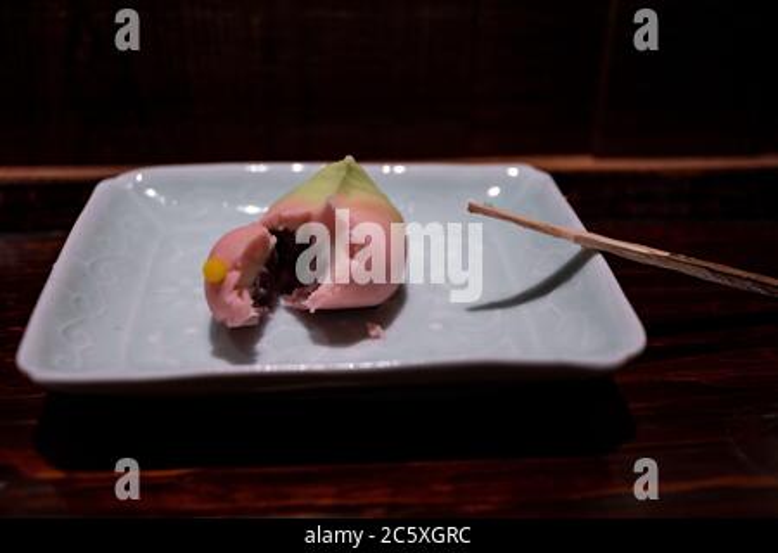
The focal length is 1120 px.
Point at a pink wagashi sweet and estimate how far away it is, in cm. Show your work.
Position in the image: (279, 253)
Edge pixels: (208, 301), (391, 203)
Span in the image = sqrt((391 - 208)**2 + (301 - 203)**2) = 208 px
Real span ~ 5.5 cm
Distance from the camera = focal length * real span / span in the image = 1120 * 5.5 / 208 = 29.6 cm
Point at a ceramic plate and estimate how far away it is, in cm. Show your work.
Position in the image: (427, 334)
Edge pixels: (44, 292), (619, 292)
Span in the image = 619 - 44 = 575 px
Real span ~ 15.3 cm
Distance from the camera = focal length * real span / span in the image = 1120 * 15.3 / 575 = 29.8 cm
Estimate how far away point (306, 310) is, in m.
0.302
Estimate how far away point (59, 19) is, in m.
0.400
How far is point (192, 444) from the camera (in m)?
0.262
